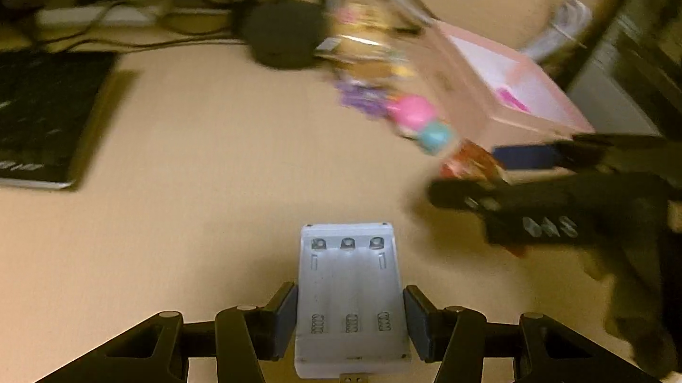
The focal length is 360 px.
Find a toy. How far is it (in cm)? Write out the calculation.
Pixel: (415, 117)
Opposite edges: (400, 96), (438, 150)
Span in pixels = √((438 − 400)² + (150 − 96)²) = 66 px
Real span ≈ 6.1 cm
Distance = focal length × real span ÷ span in pixels = 360 × 6.1 ÷ 66 = 33.3 cm
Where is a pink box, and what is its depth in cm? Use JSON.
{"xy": [496, 98], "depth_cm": 31.0}
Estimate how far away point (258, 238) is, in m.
0.22
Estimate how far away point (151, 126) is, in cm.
24.5
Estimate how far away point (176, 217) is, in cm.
20.6
